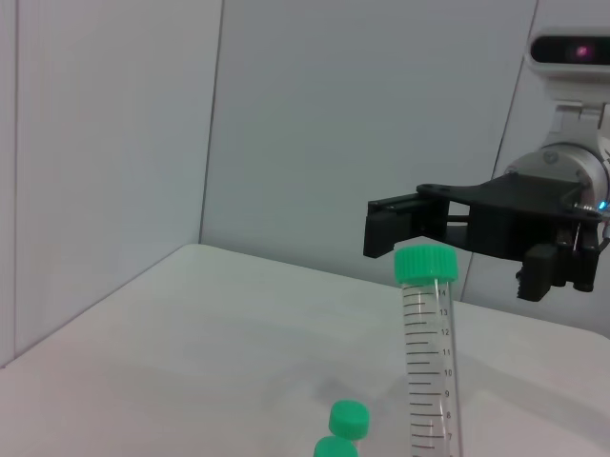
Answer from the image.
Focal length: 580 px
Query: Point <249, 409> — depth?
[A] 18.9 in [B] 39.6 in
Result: A
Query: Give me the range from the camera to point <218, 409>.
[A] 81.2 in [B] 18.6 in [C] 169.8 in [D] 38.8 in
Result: B
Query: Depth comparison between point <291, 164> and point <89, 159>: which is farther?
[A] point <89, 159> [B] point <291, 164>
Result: B
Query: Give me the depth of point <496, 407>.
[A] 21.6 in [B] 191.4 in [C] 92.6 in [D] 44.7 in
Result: A
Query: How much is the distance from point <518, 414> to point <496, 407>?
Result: 0.8 in
